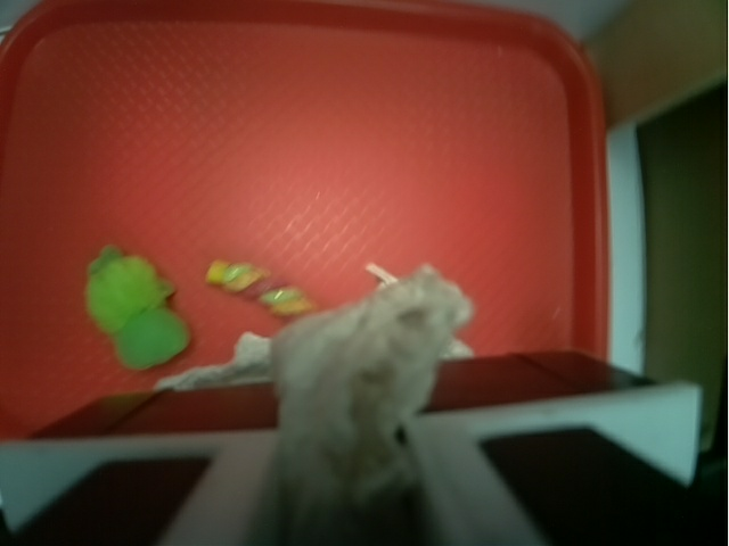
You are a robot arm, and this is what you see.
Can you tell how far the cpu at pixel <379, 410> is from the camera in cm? I can't spot any cpu.
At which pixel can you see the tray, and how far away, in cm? <342, 137>, 23.7 centimetres
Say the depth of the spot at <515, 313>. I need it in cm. Approx. 24.7 centimetres.
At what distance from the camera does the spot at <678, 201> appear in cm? Approx. 23.2 centimetres.
